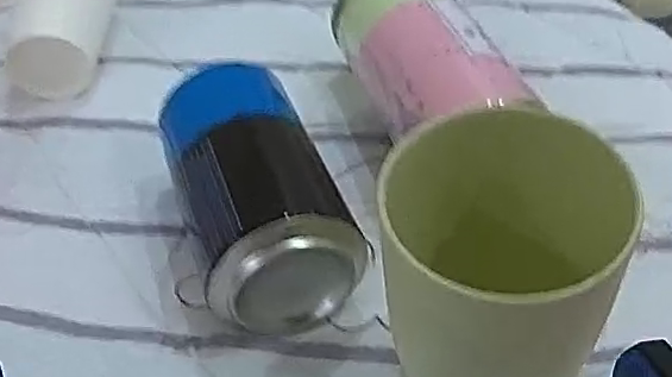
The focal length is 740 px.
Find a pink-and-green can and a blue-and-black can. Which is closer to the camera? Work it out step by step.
Pink-and-green can: at (425, 57), depth: about 31.8 cm
Blue-and-black can: at (261, 199), depth: about 26.6 cm
Comparison: 26.6 < 31.8
Answer: blue-and-black can
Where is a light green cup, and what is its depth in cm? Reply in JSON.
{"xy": [498, 270], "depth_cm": 26.4}
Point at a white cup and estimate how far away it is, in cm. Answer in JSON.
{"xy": [57, 16], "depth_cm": 39.6}
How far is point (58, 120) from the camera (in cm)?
40.2
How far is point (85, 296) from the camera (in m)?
0.310
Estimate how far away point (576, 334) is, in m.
0.193
